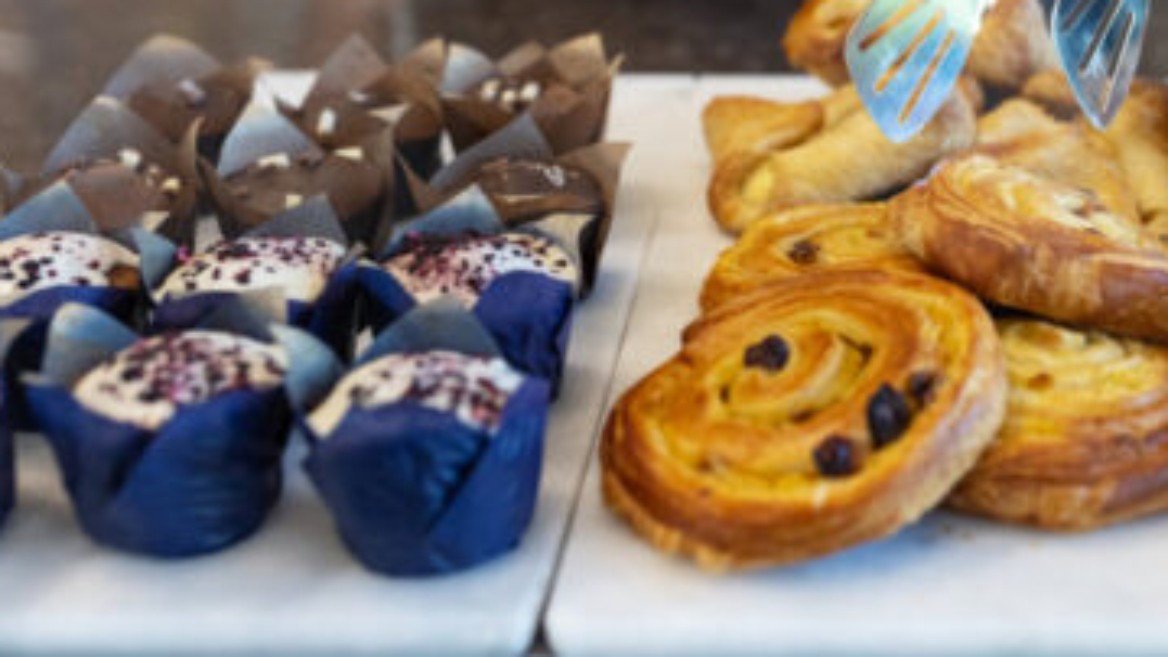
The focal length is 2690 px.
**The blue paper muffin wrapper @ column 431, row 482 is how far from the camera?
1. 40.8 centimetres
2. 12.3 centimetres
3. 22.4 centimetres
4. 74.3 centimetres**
4

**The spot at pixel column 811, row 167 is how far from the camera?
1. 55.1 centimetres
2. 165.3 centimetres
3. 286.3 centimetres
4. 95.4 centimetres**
4

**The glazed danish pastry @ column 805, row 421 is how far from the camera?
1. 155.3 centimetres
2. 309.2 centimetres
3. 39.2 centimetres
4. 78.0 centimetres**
4

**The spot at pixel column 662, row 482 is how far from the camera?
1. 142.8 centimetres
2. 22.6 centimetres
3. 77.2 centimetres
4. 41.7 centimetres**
3

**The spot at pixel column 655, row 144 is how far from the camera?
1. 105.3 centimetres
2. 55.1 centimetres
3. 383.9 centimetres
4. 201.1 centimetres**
1

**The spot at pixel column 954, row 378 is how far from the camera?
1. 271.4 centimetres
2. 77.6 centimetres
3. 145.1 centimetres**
2

